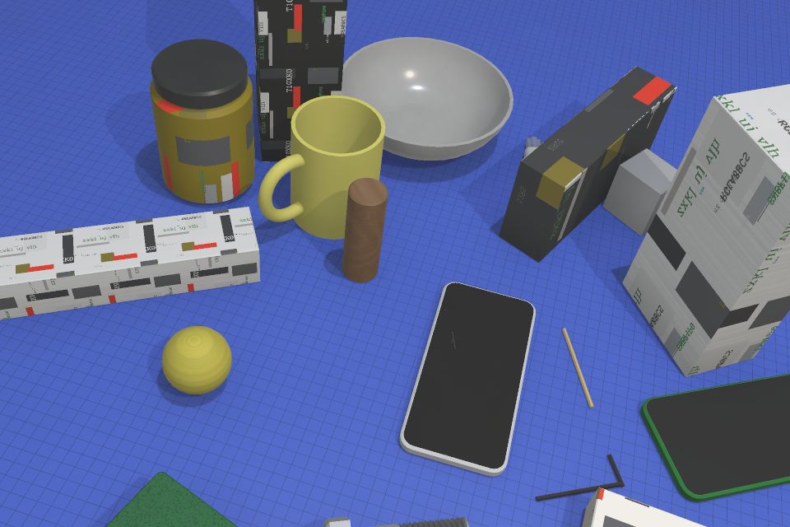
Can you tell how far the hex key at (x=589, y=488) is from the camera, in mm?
523
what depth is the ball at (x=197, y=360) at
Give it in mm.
512
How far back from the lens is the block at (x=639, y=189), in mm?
660
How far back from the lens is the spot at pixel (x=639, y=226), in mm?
678
